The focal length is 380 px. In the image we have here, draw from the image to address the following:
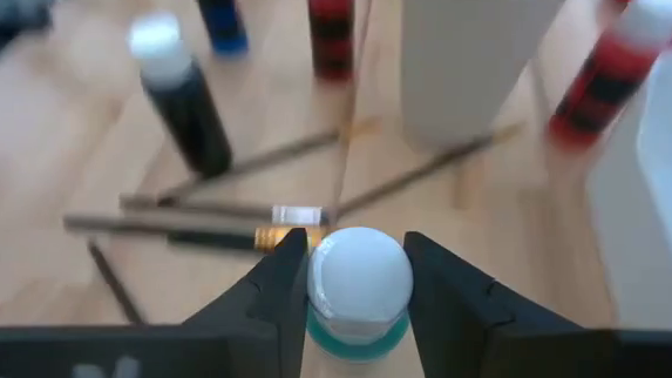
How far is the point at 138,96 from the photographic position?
311 millimetres

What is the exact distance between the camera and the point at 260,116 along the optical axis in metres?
0.293

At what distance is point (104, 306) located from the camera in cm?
20.9

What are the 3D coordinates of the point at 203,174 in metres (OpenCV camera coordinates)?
(-0.089, -0.010, 0.254)

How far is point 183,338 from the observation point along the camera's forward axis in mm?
34

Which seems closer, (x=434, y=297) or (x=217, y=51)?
(x=434, y=297)

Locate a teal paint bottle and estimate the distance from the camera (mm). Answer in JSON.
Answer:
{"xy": [358, 291], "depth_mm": 90}

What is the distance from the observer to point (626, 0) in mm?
350

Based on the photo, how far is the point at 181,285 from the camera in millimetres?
215

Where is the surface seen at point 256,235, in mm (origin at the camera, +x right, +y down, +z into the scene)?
(-48, 28, 229)

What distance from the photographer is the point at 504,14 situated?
0.172m

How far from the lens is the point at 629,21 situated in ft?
0.666

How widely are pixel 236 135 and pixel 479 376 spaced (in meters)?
0.250

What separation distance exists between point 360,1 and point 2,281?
0.367 m

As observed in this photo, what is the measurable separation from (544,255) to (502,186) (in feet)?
0.167

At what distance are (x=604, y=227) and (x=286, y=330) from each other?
0.756 ft

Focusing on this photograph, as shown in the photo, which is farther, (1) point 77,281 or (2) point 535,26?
(1) point 77,281
